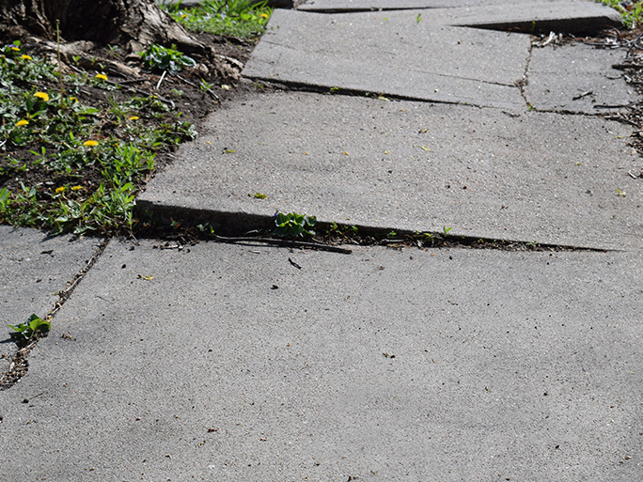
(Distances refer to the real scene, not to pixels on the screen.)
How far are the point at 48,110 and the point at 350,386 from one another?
8.14ft

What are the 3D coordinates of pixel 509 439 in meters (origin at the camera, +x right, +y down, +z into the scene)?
(0.60, 0.63, 2.34)

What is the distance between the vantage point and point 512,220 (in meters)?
3.47

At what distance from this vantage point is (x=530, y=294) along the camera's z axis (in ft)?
9.85

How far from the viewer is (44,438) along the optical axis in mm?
2385

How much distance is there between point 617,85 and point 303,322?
317 cm

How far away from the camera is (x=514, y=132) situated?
4.28 m

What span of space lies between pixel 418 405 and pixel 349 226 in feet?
3.66

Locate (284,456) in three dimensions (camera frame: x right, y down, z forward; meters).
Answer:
(-0.11, 0.66, 2.31)

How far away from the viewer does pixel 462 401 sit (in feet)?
8.17

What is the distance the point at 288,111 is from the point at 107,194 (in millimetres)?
1287

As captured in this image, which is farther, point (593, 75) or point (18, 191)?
point (593, 75)

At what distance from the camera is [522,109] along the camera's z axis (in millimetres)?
4559

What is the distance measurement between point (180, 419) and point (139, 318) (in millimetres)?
593

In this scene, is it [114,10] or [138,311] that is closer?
[138,311]

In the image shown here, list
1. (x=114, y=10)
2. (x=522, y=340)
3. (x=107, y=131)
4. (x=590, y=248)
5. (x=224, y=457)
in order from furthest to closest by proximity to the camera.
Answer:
1. (x=114, y=10)
2. (x=107, y=131)
3. (x=590, y=248)
4. (x=522, y=340)
5. (x=224, y=457)

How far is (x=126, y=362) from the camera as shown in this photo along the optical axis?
269 cm

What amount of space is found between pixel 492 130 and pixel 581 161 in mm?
562

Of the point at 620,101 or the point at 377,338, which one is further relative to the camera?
the point at 620,101

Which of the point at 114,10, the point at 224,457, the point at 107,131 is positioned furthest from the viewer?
the point at 114,10

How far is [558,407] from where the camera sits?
245cm

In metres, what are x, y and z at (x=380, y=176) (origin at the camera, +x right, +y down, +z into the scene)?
(0.30, -0.33, 3.77)

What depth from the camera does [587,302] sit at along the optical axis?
9.66ft
